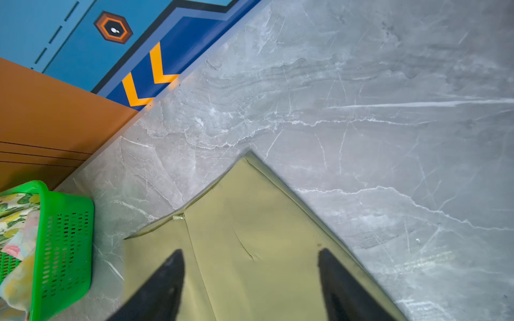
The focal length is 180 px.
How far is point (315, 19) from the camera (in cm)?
25.9
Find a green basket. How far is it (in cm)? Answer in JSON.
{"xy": [61, 284], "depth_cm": 33.6}
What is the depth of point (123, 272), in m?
0.353
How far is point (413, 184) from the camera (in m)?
0.190
